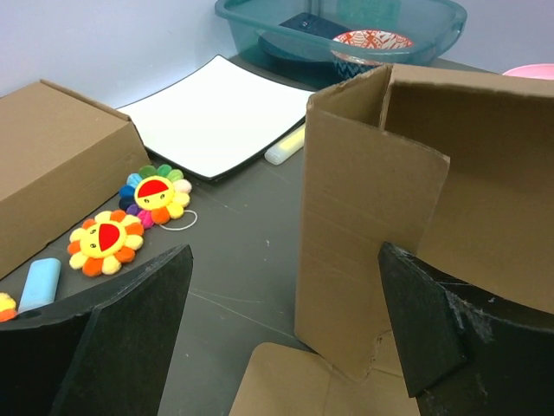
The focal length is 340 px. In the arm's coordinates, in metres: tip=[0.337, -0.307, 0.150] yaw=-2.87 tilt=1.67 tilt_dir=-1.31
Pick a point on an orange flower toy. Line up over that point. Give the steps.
Orange flower toy: at (106, 242)
Spot straight below the gripper: (293, 367)
Gap right in the picture: about -0.164 m
Gap up in the picture: about 0.100 m
Picture right, in the arm's axes = (cos(yaw), sin(yaw)) = (cos(-2.87), sin(-2.87)) = (-0.963, -0.268)
Picture up, in the arm's axes = (-sin(yaw), cos(yaw)) = (0.268, -0.963)
Move = gap right * picture right + gap up * picture up = -0.164 * (-0.963, -0.268) + 0.100 * (0.268, -0.963) = (0.185, -0.052) m
Target = tip + move = (0.337, -0.307) + (0.185, -0.052) = (0.522, -0.359) m
Length of the move = sqrt(0.185^2 + (-0.052)^2) = 0.192 m
Lined up already (within 0.02 m)? 0.192 >= 0.02, so no
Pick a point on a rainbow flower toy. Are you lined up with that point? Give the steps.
Rainbow flower toy: at (154, 194)
Spot straight below the gripper: (293, 367)
Gap right in the picture: about -0.137 m
Gap up in the picture: about 0.158 m
Picture right, in the arm's axes = (cos(yaw), sin(yaw)) = (cos(-2.87), sin(-2.87)) = (-0.963, -0.268)
Picture up, in the arm's axes = (-sin(yaw), cos(yaw)) = (0.268, -0.963)
Move = gap right * picture right + gap up * picture up = -0.137 * (-0.963, -0.268) + 0.158 * (0.268, -0.963) = (0.174, -0.115) m
Target = tip + move = (0.337, -0.307) + (0.174, -0.115) = (0.511, -0.422) m
Length of the move = sqrt(0.174^2 + (-0.115)^2) = 0.209 m
Lined up (within 0.02 m)? 0.209 >= 0.02, so no
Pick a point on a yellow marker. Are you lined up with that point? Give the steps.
Yellow marker: at (281, 151)
Spot straight below the gripper: (293, 367)
Gap right in the picture: about -0.009 m
Gap up in the picture: about 0.235 m
Picture right, in the arm's axes = (cos(yaw), sin(yaw)) = (cos(-2.87), sin(-2.87)) = (-0.963, -0.268)
Picture up, in the arm's axes = (-sin(yaw), cos(yaw)) = (0.268, -0.963)
Move = gap right * picture right + gap up * picture up = -0.009 * (-0.963, -0.268) + 0.235 * (0.268, -0.963) = (0.072, -0.224) m
Target = tip + move = (0.337, -0.307) + (0.072, -0.224) = (0.409, -0.531) m
Length of the move = sqrt(0.072^2 + (-0.224)^2) = 0.235 m
Lined up (within 0.02 m)? 0.235 >= 0.02, so no
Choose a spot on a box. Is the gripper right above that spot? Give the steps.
Box: at (72, 149)
Spot straight below the gripper: (293, 367)
Gap right in the picture: about -0.209 m
Gap up in the picture: about 0.178 m
Picture right, in the arm's axes = (cos(yaw), sin(yaw)) = (cos(-2.87), sin(-2.87)) = (-0.963, -0.268)
Picture up, in the arm's axes = (-sin(yaw), cos(yaw)) = (0.268, -0.963)
Move = gap right * picture right + gap up * picture up = -0.209 * (-0.963, -0.268) + 0.178 * (0.268, -0.963) = (0.249, -0.115) m
Target = tip + move = (0.337, -0.307) + (0.249, -0.115) = (0.586, -0.422) m
Length of the move = sqrt(0.249^2 + (-0.115)^2) = 0.274 m
Lined up (within 0.02 m)? 0.274 >= 0.02, so no
